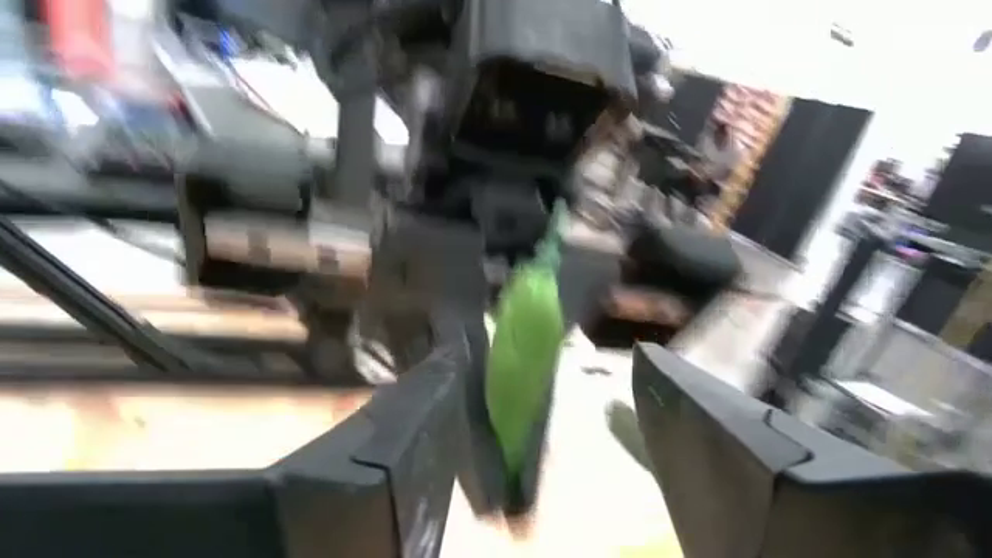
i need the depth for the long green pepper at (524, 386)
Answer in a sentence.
I'd say 0.117 m.
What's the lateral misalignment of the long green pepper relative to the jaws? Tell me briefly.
Roughly 0.006 m left.
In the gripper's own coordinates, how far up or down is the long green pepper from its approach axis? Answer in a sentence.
Move 0.008 m down.
